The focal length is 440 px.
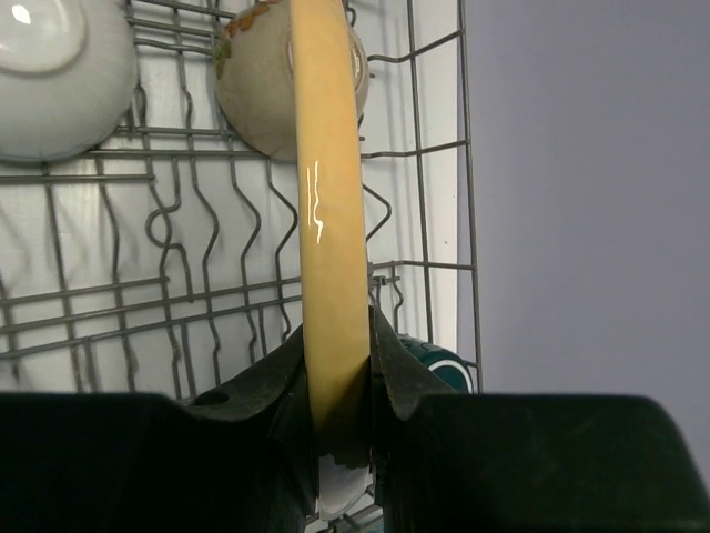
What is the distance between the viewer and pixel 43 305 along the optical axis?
26.3cm

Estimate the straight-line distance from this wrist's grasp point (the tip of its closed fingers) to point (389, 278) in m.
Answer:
0.266

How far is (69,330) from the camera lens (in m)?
0.270

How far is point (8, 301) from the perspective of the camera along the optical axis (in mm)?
252

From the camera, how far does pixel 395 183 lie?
423mm

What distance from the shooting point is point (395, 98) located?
0.419 m

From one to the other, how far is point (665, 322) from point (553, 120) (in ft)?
0.626

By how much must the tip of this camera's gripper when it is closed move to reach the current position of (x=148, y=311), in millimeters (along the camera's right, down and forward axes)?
(-142, 14, 148)

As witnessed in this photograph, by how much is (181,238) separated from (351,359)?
25.3cm

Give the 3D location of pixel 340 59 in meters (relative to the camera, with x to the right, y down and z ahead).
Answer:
(-0.005, -0.046, 0.098)

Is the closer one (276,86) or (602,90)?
(276,86)

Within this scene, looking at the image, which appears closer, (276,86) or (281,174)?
(276,86)

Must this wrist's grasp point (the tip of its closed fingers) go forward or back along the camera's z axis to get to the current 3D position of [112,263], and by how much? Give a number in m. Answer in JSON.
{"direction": "forward", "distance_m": 0.131}

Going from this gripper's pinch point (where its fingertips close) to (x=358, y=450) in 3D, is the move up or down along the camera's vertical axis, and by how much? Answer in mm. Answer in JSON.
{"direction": "down", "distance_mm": 23}

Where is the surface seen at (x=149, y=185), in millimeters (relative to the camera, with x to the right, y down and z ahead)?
(-146, -53, 296)

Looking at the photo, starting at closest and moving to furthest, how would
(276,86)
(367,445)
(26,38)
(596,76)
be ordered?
(367,445) → (26,38) → (276,86) → (596,76)

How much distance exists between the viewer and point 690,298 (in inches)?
12.12

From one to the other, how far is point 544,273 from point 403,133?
0.188m

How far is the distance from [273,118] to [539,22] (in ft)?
0.881

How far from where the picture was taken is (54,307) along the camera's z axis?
0.875 ft

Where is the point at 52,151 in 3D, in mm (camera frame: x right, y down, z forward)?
(-171, -62, 237)

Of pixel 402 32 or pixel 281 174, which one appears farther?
pixel 402 32

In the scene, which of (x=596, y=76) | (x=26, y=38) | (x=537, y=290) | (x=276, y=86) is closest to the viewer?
(x=26, y=38)

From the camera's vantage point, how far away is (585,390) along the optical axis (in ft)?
1.224

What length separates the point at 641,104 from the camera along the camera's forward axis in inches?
12.87

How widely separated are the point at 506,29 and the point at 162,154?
338 mm

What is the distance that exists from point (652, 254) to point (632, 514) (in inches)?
14.15
